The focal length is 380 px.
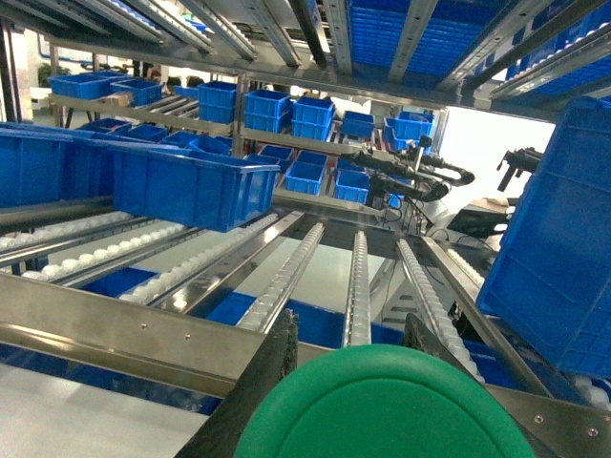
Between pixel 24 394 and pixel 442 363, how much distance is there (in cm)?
62.8

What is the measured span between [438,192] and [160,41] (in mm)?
1063

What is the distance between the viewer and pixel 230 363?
0.437 metres

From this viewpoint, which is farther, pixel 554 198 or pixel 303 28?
pixel 303 28

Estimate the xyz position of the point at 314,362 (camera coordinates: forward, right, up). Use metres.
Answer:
(0.068, 0.000, -0.023)

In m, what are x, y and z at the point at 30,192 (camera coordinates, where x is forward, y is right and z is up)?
(0.812, -0.607, 0.094)

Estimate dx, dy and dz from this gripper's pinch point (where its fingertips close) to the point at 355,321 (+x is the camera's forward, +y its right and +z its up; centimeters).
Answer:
(47.3, 5.5, -10.5)

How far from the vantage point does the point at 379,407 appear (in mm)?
62

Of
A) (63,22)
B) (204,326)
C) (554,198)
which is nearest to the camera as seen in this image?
(204,326)

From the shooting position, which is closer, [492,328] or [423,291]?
[492,328]

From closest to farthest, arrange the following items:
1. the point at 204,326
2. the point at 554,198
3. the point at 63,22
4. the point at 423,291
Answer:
the point at 204,326
the point at 554,198
the point at 423,291
the point at 63,22

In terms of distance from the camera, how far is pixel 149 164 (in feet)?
2.950

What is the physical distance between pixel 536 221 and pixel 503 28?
0.353 metres

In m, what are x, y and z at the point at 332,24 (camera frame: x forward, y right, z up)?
(0.804, 0.041, 0.449)

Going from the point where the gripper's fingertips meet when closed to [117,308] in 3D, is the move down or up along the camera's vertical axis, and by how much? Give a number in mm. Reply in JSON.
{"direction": "down", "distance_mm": 62}

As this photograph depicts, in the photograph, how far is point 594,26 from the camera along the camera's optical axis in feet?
2.182

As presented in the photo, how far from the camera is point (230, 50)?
1.178 meters

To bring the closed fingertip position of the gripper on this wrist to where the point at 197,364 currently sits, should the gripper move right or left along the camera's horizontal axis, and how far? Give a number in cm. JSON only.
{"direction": "left", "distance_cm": 14.4}

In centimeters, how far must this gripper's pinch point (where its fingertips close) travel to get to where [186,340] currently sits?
38.4

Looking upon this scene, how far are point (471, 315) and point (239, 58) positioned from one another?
39.46 inches

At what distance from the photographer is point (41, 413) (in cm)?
48.7

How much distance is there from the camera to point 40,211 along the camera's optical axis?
0.789 m

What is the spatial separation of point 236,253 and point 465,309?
43.9 cm

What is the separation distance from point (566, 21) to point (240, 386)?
79.4cm

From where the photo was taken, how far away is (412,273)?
0.891m

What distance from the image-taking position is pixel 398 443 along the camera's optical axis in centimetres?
6.2
